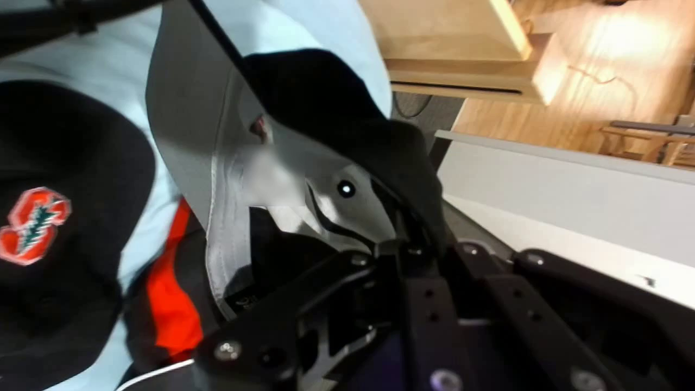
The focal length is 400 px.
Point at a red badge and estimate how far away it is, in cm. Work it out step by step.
Location: (35, 228)
Opposite edges: (10, 262), (53, 190)
Size in pixels = sqrt((53 - 10)**2 + (262 - 190)**2) = 84 px
Real size ~ 5.9 cm
Distance = focal length * real size / size in pixels = 400 * 5.9 / 84 = 28.1 cm
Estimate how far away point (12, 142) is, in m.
0.301
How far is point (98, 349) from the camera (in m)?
0.378
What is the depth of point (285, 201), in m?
0.189
